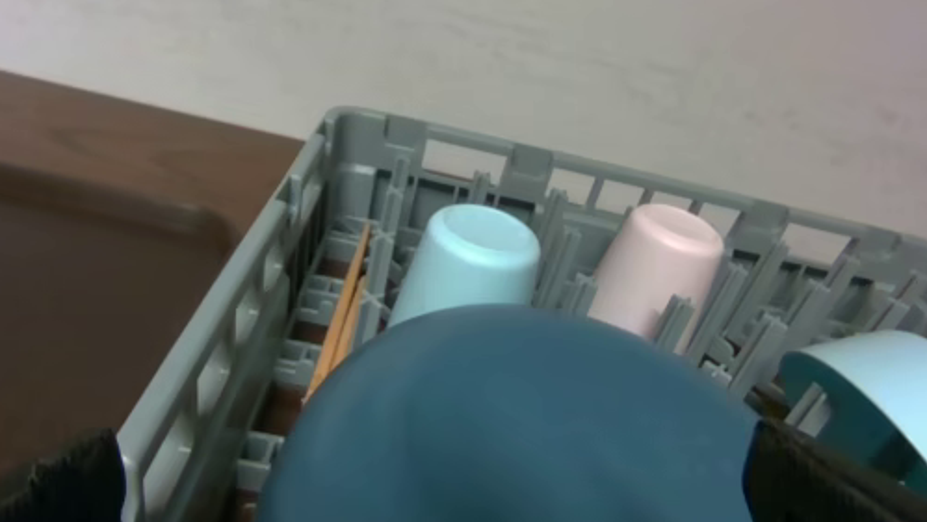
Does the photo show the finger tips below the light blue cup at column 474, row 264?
yes

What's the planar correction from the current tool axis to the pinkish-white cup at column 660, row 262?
right 12.3 centimeters and down 7.4 centimeters

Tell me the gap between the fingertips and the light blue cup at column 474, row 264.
18.1 centimeters

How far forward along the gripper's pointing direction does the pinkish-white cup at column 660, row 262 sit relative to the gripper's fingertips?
23.5 centimeters

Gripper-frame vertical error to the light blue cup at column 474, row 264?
down 4.7 centimeters

